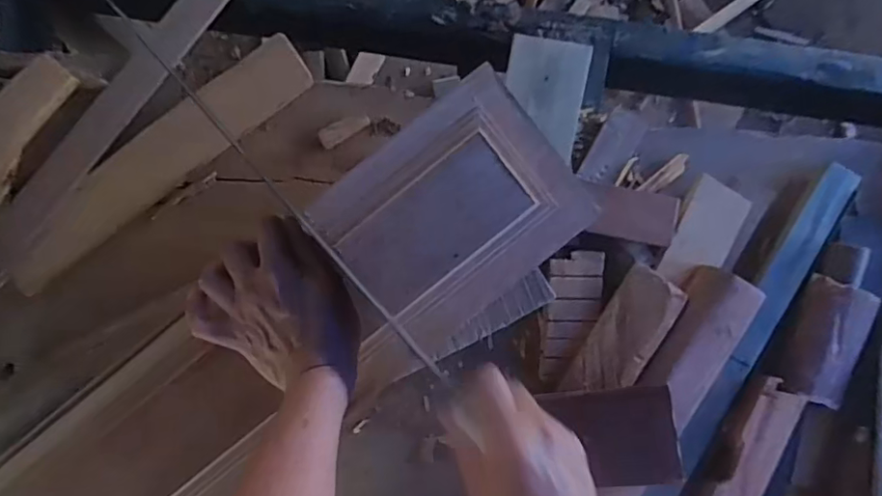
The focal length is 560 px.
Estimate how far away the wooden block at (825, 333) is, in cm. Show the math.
Edge pixels: (853, 286), (806, 401)
Actual size ~ 10.4 cm
Size in the image = sqrt((853 - 806)**2 + (401 - 286)**2) = 124 px
Distance = focal length * actual size / size in the image = 560 * 10.4 / 124 = 47.0 cm
